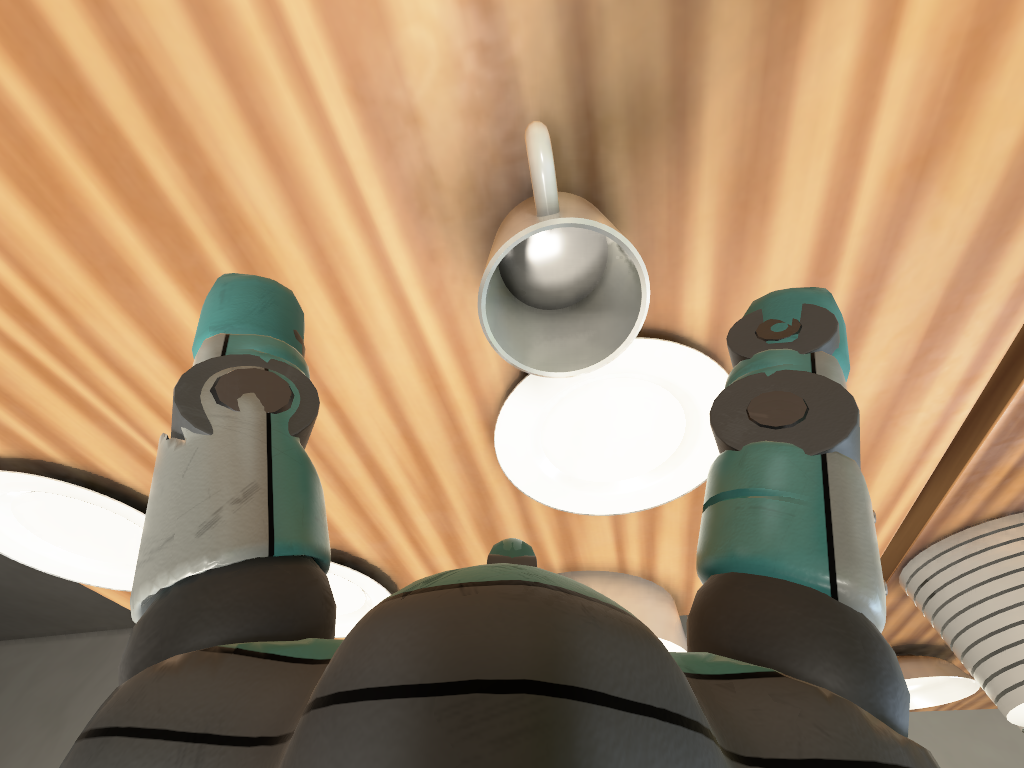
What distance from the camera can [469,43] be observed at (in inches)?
7.55

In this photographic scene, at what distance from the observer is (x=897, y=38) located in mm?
187

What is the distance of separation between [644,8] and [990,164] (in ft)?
0.744

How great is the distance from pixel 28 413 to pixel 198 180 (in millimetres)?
332

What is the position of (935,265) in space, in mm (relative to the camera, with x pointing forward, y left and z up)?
(253, -290, 81)

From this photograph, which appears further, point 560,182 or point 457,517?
point 457,517

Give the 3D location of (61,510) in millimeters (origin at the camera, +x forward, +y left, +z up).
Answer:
(439, 536, -150)

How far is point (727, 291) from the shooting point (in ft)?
0.876

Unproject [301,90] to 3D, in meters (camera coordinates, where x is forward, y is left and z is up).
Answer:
(0.205, 0.117, 0.163)

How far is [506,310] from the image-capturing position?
238 millimetres

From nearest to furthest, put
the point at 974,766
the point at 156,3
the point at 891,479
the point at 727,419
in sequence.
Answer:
the point at 727,419 → the point at 156,3 → the point at 891,479 → the point at 974,766

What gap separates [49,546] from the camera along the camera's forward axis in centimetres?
48.3

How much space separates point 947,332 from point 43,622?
16.699 ft

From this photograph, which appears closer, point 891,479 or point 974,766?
point 891,479

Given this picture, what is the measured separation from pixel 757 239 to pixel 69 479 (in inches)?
27.85

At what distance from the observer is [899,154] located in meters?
0.216

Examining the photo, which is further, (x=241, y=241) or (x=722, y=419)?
(x=241, y=241)

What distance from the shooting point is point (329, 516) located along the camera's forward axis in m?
0.442

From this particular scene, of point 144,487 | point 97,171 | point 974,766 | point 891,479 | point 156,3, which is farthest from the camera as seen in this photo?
point 974,766

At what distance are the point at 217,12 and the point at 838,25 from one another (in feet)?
1.026

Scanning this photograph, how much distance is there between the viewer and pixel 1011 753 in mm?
1420

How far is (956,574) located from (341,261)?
983 mm

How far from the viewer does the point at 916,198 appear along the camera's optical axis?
0.229 m
